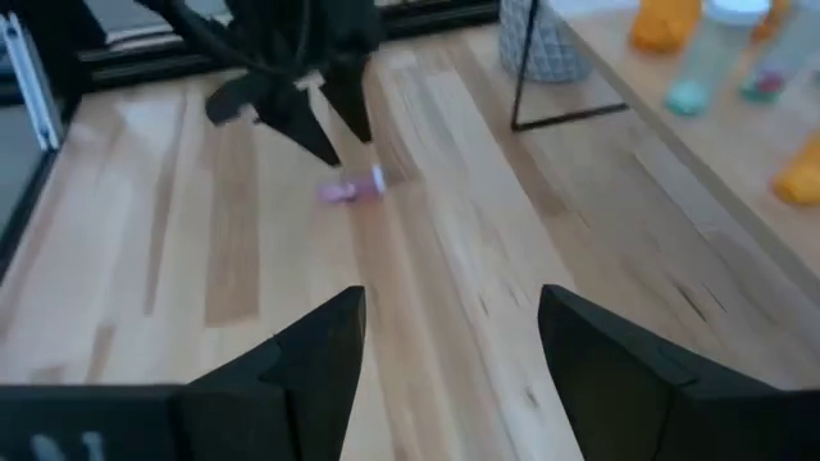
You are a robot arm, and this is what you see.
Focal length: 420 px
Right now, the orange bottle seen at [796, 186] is 20.0 cm from the gripper tips.
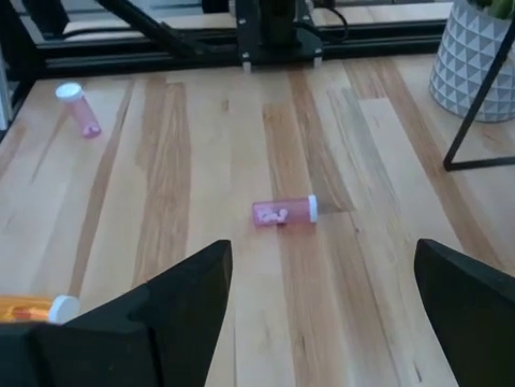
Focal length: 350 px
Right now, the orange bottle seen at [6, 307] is 30.3 cm from the gripper tips.
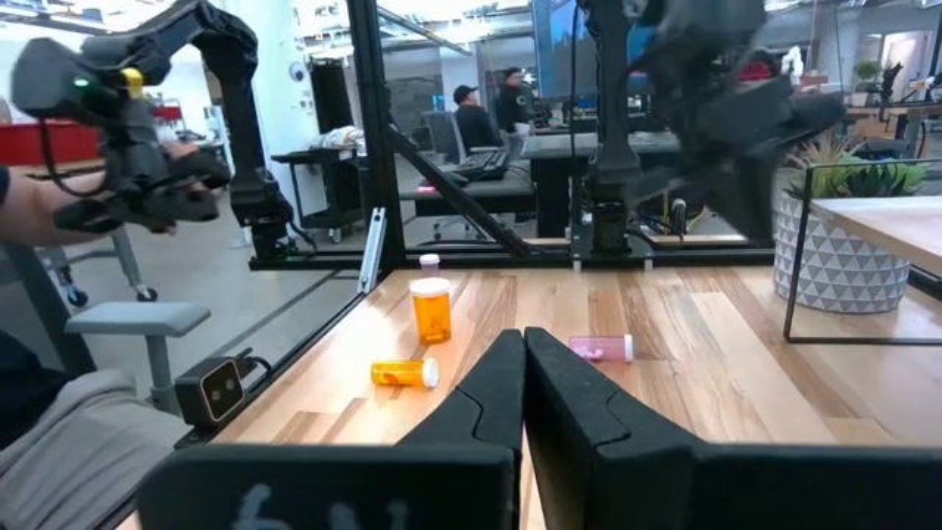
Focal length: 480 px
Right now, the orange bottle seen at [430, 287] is 45.0 cm from the gripper tips.
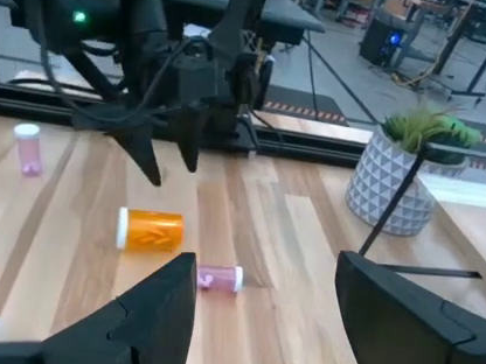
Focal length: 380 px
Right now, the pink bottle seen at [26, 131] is 44.4 cm from the gripper tips.
